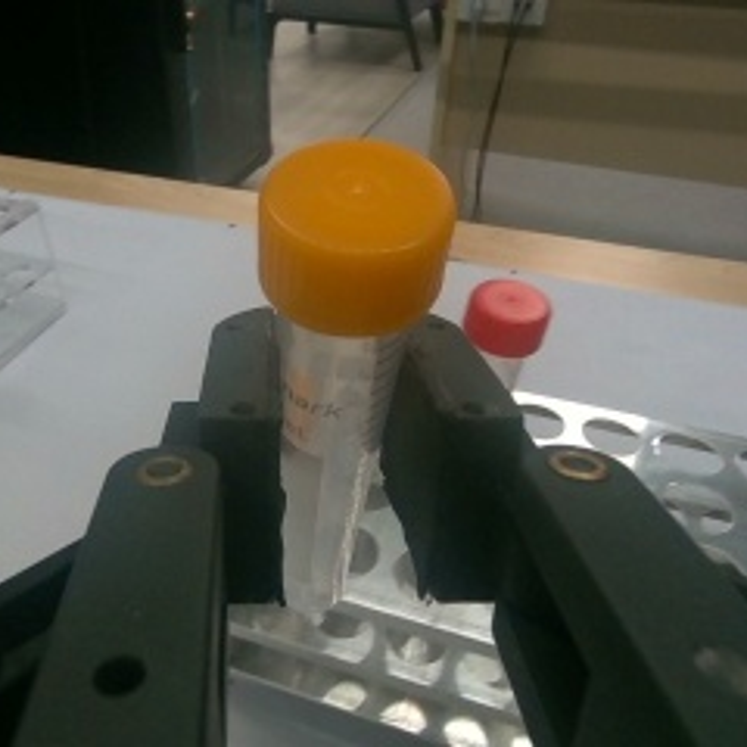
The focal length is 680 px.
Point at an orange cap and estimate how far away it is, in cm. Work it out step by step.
Location: (359, 213)
Edge pixels: (356, 141), (356, 334)
Size in the image = 334 - 141 = 193 px
True size ≈ 1.9 cm
Depth = focal length × true size / size in the image = 680 × 1.9 / 193 = 6.7 cm
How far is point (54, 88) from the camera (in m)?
1.410
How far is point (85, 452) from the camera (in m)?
0.322
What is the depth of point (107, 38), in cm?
141.4
